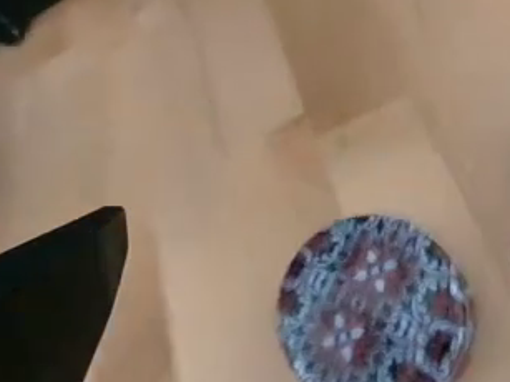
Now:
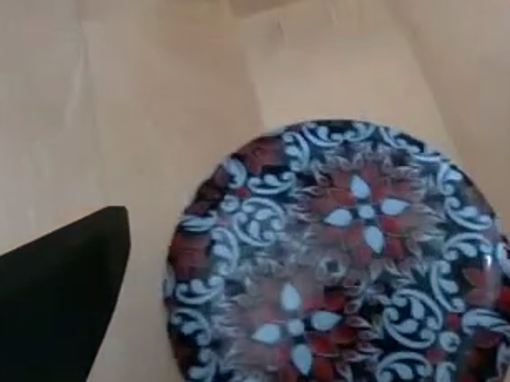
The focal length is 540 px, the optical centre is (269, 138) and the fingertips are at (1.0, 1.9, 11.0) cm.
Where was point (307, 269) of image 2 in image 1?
[346, 305]
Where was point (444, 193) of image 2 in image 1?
[419, 255]
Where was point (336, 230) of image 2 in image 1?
[359, 282]
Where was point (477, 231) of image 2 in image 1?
[439, 275]
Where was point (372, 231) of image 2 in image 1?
[379, 281]
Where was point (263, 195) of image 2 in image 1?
[321, 266]
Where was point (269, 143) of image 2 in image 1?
[324, 235]
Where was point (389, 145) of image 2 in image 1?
[388, 228]
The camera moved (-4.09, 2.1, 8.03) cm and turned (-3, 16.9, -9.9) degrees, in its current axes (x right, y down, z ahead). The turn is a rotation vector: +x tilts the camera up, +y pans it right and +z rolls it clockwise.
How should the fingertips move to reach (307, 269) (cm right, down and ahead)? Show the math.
Match in image 1: (346, 305)
Lens distortion: small
Without the rotation = (346, 305) rotated by (3, -16.9, 9.9) degrees = (159, 273)
Disparity in x = 159 - 307 = -148 px
Pixels from centre = 159 - 269 = -110 px
Depth = (focal length * move right - pixels from centre * move ahead) / disparity = (540 * (-4.09) - (-110) * 8.03) / (-148) = (-2208.6 - (-883.3)) / (-148) = -1325.3 / (-148) = 9.0 cm
Right of the camera = (x - centre x) * depth / focal length = (307 - 269) * 9.0 / 540 = 0.6 cm
Down from the camera = (y - centre y) * depth / focal length = (269 - 138) * 9.0 / 540 = 2.2 cm
Offset = (right, down, depth) - fingertips = (0.6, 2.2, 9.0) - (1.0, 1.9, 11.0) = (-0.4, 0.3, -2.0) cm
Between the fingers? yes
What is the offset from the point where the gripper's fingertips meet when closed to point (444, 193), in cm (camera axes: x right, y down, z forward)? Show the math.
Match in image 1: (419, 255)
Lens distortion: small
Without the rotation = (419, 255) rotated by (3, -16.9, 9.9) degrees = (237, 232)
Disparity in x = 237 - 444 = -207 px
Pixels from centre = 237 - 269 = -32 px
Depth = (focal length * move right - pixels from centre * move ahead) / disparity = (540 * (-4.09) - (-32) * 8.03) / (-207) = (-2208.6 - (-256.96)) / (-207) = -1951.64 / (-207) = 9.4 cm
Right of the camera = (x - centre x) * depth / focal length = (444 - 269) * 9.4 / 540 = 3.0 cm
Down from the camera = (y - centre y) * depth / focal length = (193 - 138) * 9.4 / 540 = 1.0 cm
Offset = (right, down, depth) - fingertips = (3.0, 1.0, 9.4) - (1.0, 1.9, 11.0) = (2.0, -0.9, -1.6) cm
Between the fingers? maybe
